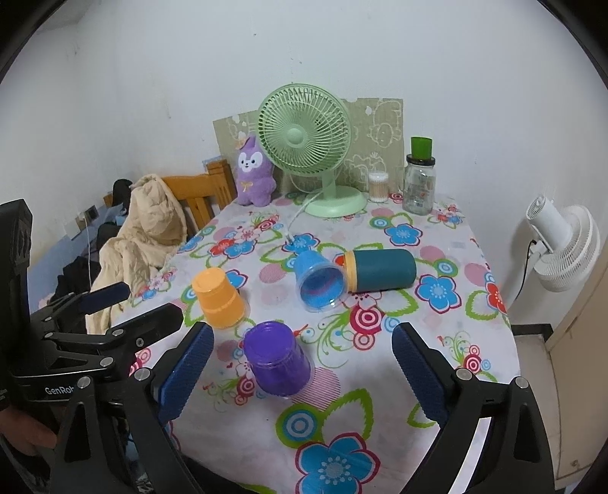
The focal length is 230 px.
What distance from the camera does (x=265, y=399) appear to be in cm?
24.1

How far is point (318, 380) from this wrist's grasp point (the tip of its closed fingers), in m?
0.165

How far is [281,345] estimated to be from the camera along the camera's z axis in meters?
0.213

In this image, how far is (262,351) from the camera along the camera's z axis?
210mm

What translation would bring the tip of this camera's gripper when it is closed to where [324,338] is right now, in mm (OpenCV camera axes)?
(29, 68, 172)

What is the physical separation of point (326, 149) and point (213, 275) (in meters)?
0.321

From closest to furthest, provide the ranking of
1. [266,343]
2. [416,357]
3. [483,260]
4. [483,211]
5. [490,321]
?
[416,357] → [266,343] → [490,321] → [483,260] → [483,211]

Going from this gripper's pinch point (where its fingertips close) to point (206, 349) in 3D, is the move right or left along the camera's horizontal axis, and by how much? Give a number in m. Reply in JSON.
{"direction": "left", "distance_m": 0.047}

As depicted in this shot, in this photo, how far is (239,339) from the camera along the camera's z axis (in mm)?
318

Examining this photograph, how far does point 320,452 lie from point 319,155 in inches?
19.26

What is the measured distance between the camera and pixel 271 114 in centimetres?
42.1

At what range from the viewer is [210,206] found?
0.861m

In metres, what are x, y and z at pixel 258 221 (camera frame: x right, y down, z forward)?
(-0.116, -0.102, 0.607)

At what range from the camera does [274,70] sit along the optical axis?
0.503 m

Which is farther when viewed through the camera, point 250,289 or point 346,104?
point 346,104

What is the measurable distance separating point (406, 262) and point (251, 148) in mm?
550

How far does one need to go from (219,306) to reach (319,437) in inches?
8.44

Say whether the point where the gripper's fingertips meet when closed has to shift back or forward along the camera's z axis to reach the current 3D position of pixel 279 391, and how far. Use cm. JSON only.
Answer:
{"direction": "forward", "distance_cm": 10.0}

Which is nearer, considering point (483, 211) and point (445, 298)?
point (445, 298)

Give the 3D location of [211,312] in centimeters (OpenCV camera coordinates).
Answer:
(-12.9, 7.5, 31.1)

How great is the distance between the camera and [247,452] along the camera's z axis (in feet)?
0.611

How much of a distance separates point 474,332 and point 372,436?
19.9 centimetres

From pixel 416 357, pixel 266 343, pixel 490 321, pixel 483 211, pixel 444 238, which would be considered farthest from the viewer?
pixel 483 211

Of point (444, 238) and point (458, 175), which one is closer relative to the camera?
point (444, 238)

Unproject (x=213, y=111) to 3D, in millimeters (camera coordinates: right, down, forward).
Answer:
(-293, -493, 621)

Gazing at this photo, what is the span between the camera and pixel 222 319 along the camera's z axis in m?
0.318

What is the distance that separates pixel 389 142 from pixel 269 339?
594 millimetres
